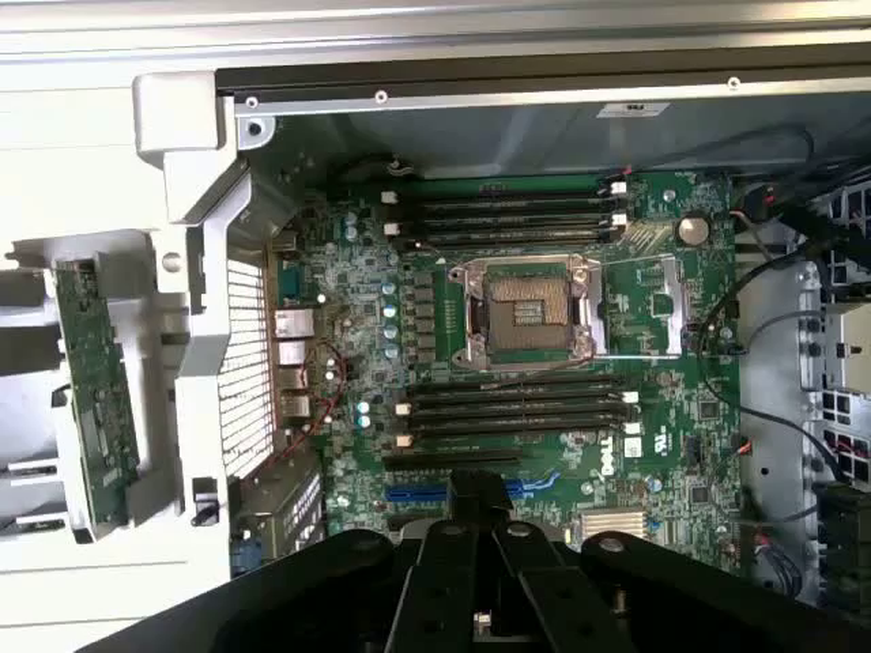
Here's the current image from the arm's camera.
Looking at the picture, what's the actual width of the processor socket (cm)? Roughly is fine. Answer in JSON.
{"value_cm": 9}

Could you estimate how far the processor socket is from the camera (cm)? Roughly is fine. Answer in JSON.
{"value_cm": 36}

